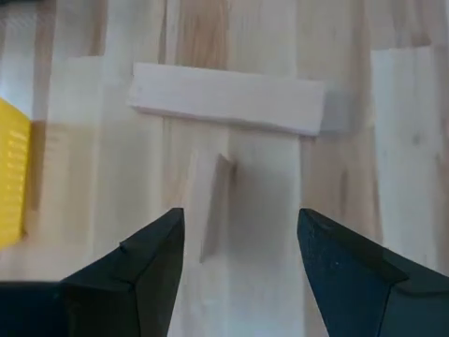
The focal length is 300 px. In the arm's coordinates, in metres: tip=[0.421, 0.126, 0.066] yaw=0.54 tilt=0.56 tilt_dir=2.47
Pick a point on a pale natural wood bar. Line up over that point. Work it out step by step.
Pale natural wood bar: pixel (226, 98)
Where the gripper would land: (264, 223)
Gap right in the image ≈ -0.019 m
Gap up in the image ≈ 0.075 m
Image right, in the arm's axes = (cos(yaw), sin(yaw)) = (cos(0.54), sin(0.54)) = (0.858, 0.514)
Image up, in the arm's axes = (-sin(yaw), cos(yaw)) = (-0.514, 0.858)
Move = gap right × image right + gap up × image up = -0.019 × (0.858, 0.514) + 0.075 × (-0.514, 0.858) = (-0.055, 0.055) m
New position = tip + move = (0.421, 0.126) + (-0.055, 0.055) = (0.366, 0.181) m
Distance to move = √((-0.055)² + 0.055²) = 0.078 m
Lined up before moving (within 0.02 m)? 0.078 ≥ 0.02, so no
